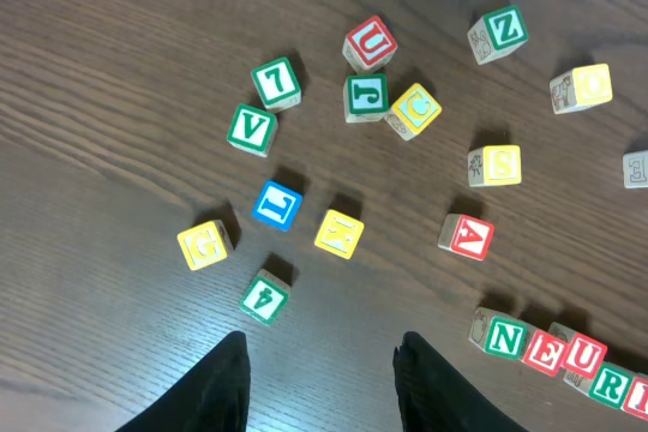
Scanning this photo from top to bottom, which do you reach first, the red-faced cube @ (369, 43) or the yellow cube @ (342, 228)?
The red-faced cube.
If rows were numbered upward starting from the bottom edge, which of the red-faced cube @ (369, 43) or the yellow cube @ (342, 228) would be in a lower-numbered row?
The yellow cube.
